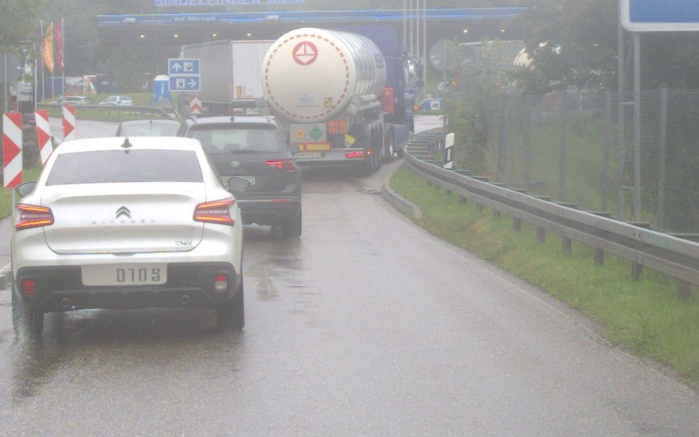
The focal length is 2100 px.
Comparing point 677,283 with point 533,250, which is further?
point 533,250

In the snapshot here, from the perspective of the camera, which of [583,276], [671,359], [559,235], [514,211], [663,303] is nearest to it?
[671,359]

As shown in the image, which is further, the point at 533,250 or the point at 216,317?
the point at 533,250

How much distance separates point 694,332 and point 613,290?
3272 millimetres

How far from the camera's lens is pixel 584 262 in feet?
72.2

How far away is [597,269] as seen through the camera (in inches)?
821

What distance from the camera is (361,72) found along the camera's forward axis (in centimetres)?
4518

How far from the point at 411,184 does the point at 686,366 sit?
83.6 feet

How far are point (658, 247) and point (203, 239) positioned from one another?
4501mm

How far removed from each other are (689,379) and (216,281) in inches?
140

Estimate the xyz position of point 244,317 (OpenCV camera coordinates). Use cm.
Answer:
(-75, 70, 1502)

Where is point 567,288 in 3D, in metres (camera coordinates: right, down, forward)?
(2.07, 0.66, 20.04)

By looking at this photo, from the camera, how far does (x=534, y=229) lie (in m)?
27.2

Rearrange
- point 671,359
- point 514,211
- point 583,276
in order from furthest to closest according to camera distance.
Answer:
point 514,211 → point 583,276 → point 671,359

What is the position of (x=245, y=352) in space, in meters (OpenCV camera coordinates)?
(-0.74, 0.94, 14.93)

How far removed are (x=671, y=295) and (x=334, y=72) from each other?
91.4 feet

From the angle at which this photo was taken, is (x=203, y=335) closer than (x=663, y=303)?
Yes

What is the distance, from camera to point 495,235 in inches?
1087

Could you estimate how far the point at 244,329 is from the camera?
14978mm

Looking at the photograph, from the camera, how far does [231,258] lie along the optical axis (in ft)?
49.2

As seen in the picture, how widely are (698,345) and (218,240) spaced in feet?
11.3

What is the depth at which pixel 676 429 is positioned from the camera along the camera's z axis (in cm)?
1102

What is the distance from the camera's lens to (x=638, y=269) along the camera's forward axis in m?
20.1
